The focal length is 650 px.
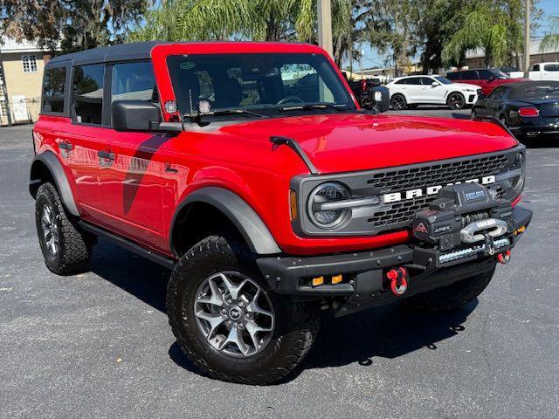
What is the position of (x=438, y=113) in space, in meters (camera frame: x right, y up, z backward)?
(6.35, 3.83, -26.14)

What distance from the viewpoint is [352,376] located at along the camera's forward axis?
3.87m

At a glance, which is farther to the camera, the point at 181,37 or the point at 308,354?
the point at 181,37

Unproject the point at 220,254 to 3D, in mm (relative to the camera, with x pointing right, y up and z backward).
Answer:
(-329, -251, -3646)

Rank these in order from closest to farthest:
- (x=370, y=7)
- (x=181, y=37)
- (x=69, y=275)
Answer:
(x=69, y=275), (x=181, y=37), (x=370, y=7)

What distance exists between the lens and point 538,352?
4.11 metres

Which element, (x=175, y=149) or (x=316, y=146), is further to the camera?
(x=175, y=149)

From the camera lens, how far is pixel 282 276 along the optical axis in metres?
3.23

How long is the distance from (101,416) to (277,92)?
2.52 m

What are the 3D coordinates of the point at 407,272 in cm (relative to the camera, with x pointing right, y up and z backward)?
(67, -33, -339)

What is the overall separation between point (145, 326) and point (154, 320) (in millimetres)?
113

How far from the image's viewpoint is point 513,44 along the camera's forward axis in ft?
137

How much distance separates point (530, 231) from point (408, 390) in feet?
13.7

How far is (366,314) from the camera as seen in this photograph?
4957 millimetres

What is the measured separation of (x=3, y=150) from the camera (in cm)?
2078

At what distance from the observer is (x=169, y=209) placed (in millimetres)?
4125

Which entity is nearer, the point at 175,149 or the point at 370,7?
the point at 175,149

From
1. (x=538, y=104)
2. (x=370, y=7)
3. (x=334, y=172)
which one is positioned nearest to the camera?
(x=334, y=172)

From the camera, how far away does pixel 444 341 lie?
4.37m

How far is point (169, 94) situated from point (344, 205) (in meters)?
1.74

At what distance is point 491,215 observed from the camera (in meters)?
3.57

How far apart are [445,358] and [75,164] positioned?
3.34 meters

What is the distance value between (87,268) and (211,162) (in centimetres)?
309
